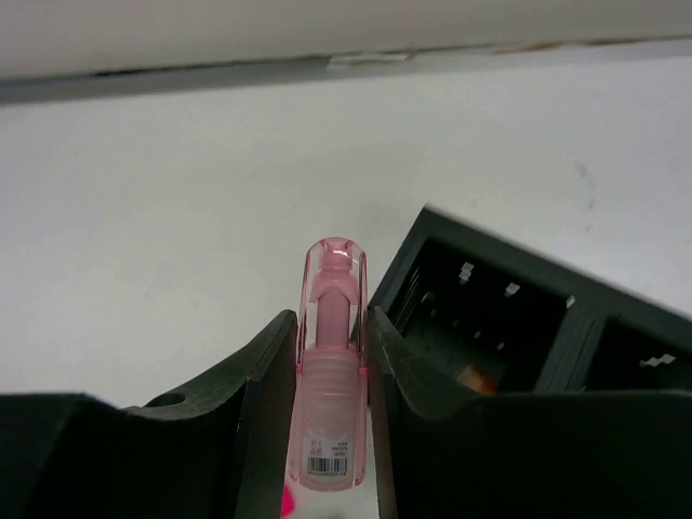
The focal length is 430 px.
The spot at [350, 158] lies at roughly 40 centimeters from the camera.
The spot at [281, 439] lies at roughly 10 centimeters from the camera.
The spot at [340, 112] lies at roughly 42 centimeters from the camera.
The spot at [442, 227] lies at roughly 22 centimeters from the camera.
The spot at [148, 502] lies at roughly 4 centimeters from the camera.
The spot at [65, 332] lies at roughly 38 centimeters from the camera.
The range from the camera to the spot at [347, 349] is 15 centimeters.
